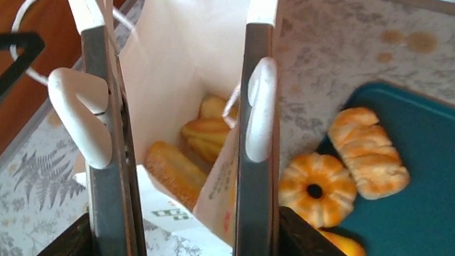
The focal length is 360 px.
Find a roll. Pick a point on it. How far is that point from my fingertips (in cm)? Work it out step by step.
Where the fingertips would meet: at (186, 226), depth ≈ 9.6 cm
Roll: at (369, 152), depth ≈ 41.7 cm
Forward = object depth − fingertip depth = 41.7 − 9.6 = 32.1 cm
Right of the fingertips ≈ 22.0 cm
Down from the fingertips ≈ 2.1 cm
Straight-line distance = √(forward² + right² + down²) = √(32.1² + 22.0² + 2.1²) = 39.0 cm
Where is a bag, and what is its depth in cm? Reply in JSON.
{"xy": [180, 169], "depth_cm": 37.3}
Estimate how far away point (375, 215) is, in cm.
42.2
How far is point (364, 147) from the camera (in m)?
0.42
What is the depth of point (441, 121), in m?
0.45
